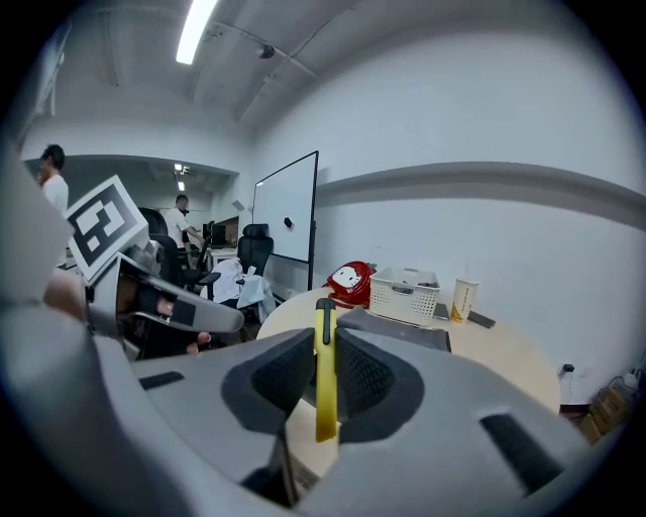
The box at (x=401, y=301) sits 470 millimeters from the camera.
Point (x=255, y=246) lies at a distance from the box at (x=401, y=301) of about 1493 millimeters.
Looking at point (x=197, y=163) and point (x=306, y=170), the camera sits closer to point (x=306, y=170).
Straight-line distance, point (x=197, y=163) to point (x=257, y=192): 1368 millimeters.
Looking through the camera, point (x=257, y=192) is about 1795 millimeters away.
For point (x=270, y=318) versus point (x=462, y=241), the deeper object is point (x=462, y=241).
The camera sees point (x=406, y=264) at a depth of 921 millimeters.
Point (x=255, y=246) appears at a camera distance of 1556 millimeters.
